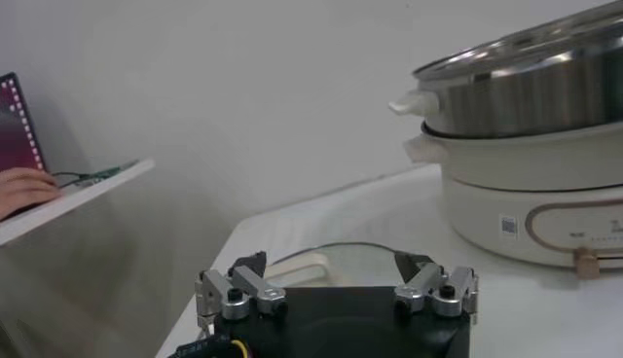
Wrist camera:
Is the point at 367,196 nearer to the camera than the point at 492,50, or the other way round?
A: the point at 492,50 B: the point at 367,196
A: the point at 492,50

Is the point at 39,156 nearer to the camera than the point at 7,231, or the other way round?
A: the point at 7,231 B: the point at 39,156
A: the point at 7,231

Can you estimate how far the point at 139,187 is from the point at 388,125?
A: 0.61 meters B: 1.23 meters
A: 0.61 meters

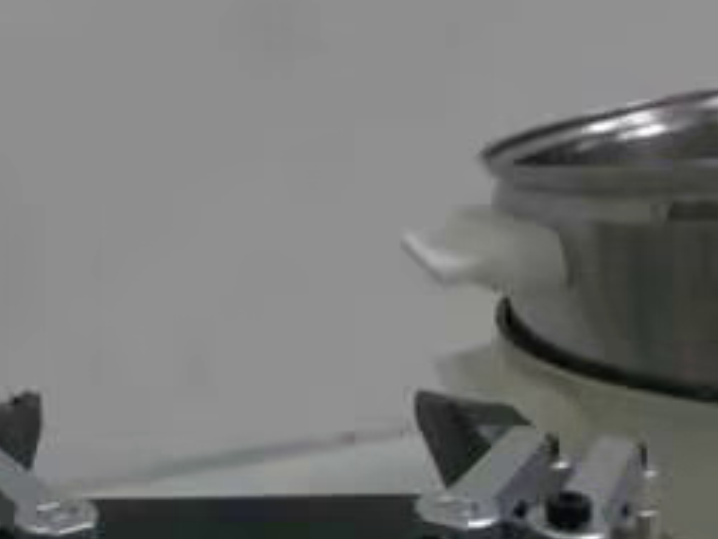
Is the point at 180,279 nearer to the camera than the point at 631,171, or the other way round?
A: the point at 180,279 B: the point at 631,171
B: the point at 631,171

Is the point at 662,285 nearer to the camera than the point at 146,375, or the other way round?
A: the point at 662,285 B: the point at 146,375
A: the point at 662,285

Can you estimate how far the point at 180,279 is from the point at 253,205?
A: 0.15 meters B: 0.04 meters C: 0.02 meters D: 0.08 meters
D: 0.08 meters

